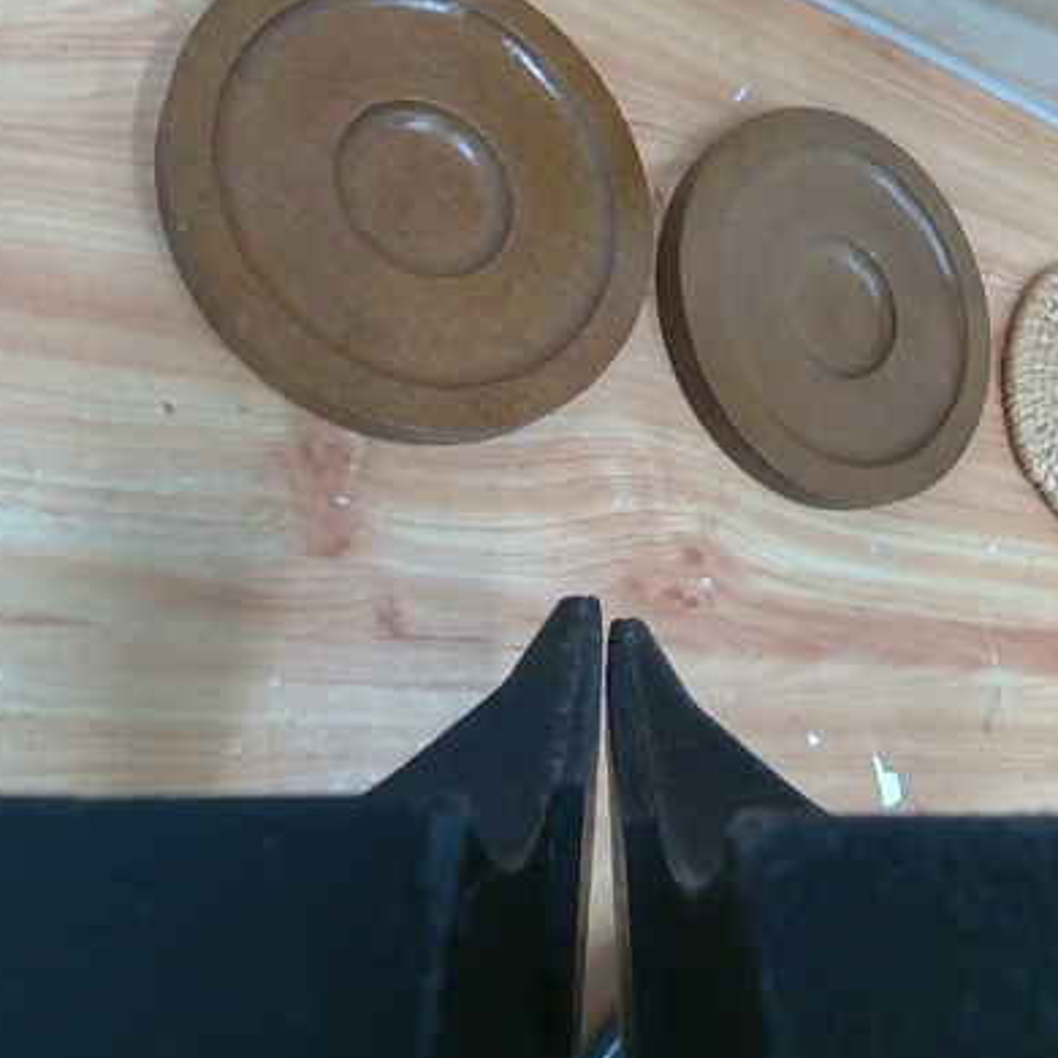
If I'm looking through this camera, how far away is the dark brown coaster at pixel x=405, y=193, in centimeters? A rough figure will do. about 23 cm
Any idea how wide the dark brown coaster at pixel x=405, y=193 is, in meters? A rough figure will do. about 0.11 m
